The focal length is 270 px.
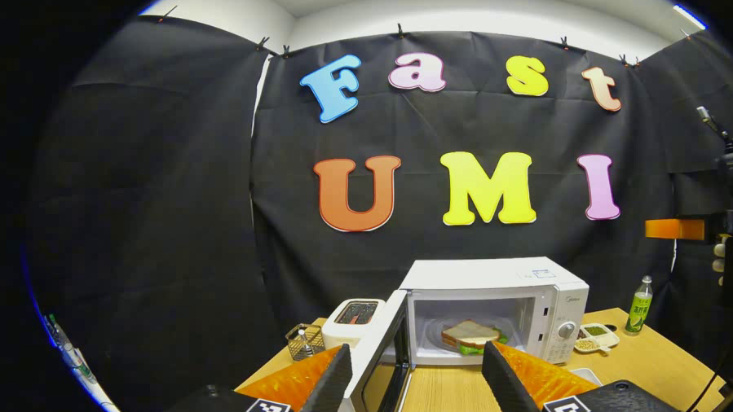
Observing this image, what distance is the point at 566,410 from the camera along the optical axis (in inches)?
1.53

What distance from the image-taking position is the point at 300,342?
0.54 m

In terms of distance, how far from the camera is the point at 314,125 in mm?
949

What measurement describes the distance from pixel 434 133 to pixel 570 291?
0.72m

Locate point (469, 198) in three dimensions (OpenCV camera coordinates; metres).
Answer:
(0.341, -0.035, 0.824)

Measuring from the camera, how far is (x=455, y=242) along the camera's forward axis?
82.0 cm

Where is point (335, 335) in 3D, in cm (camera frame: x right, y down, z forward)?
(-7.4, 28.6, 45.7)

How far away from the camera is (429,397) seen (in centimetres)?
37.2

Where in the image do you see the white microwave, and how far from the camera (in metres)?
[497, 275], 0.492 metres

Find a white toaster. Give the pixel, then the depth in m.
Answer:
(352, 317), 0.523 m

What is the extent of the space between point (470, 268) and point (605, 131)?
0.90 m

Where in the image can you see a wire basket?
[302, 340]

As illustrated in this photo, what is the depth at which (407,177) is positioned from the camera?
874mm

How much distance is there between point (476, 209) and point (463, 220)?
0.201 feet

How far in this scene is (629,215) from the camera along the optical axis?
0.62 metres

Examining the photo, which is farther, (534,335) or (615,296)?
(615,296)

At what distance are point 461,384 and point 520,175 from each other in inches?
30.22

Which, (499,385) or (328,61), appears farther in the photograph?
(328,61)

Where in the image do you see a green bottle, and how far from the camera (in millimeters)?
(639, 304), 342 millimeters

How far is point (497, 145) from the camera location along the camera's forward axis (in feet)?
2.68
